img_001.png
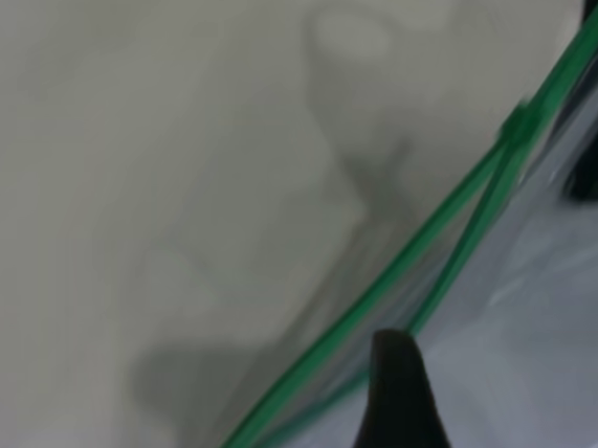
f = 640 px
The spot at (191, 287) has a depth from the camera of 329 millimetres.
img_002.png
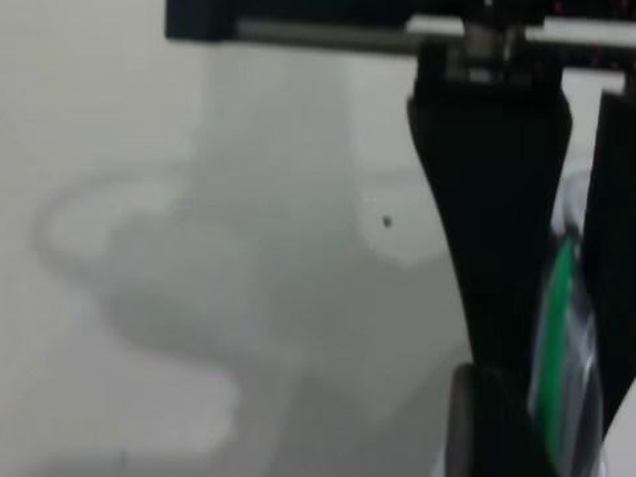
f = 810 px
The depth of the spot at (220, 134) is 345 millimetres.
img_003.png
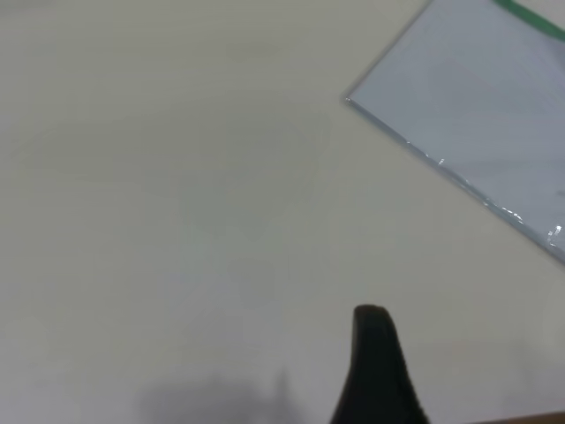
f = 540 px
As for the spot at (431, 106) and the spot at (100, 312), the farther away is the spot at (431, 106).
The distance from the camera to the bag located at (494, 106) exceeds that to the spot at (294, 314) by 86 millimetres.
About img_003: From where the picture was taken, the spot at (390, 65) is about 604 millimetres away.
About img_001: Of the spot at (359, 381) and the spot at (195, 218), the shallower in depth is the spot at (359, 381).
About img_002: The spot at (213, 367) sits 315 millimetres from the camera.
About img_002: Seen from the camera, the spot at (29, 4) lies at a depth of 350 millimetres.
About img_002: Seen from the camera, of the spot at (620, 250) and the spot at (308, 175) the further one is the spot at (308, 175).
